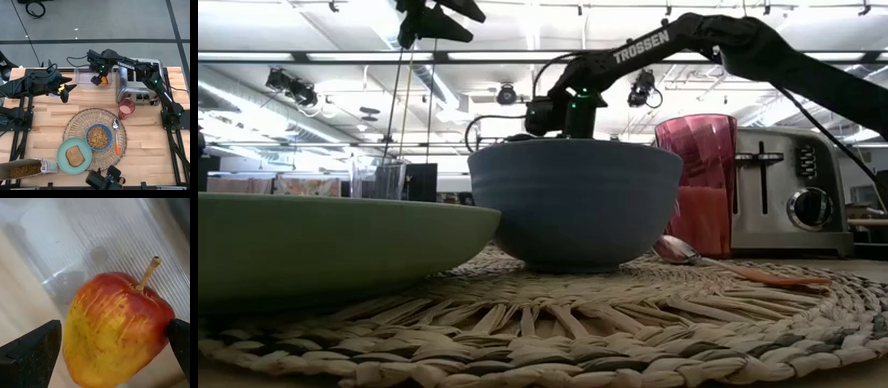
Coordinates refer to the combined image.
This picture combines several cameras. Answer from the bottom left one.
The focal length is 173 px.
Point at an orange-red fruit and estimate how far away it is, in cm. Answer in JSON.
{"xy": [115, 329], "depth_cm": 8.7}
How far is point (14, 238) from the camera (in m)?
0.163
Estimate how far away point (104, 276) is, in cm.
10.2
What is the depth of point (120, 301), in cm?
8.9
